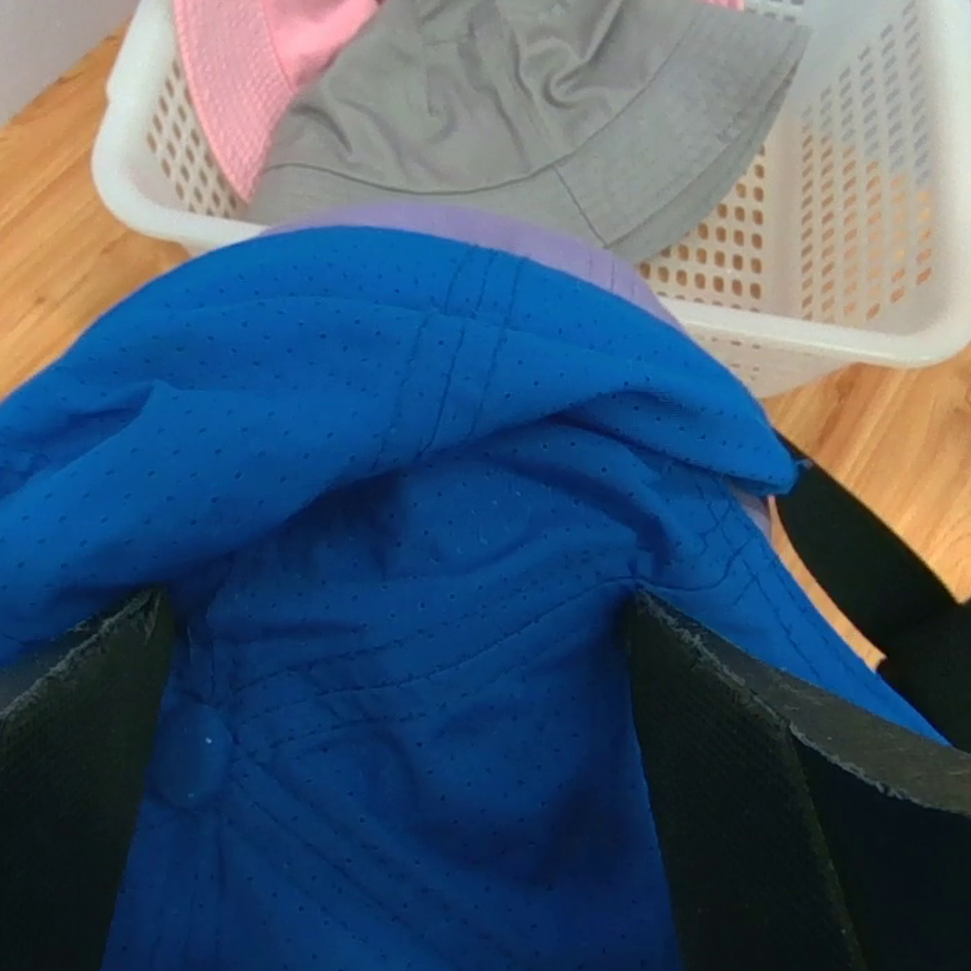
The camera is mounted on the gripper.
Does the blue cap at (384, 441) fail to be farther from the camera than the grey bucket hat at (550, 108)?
Yes.

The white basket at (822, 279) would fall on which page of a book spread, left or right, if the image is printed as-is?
Right.

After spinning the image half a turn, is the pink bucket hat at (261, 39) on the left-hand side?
No.

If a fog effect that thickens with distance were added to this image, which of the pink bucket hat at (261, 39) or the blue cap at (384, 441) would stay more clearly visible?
The blue cap.

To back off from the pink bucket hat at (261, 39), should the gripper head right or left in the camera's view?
Right.

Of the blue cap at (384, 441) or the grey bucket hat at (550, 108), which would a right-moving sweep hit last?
The grey bucket hat.

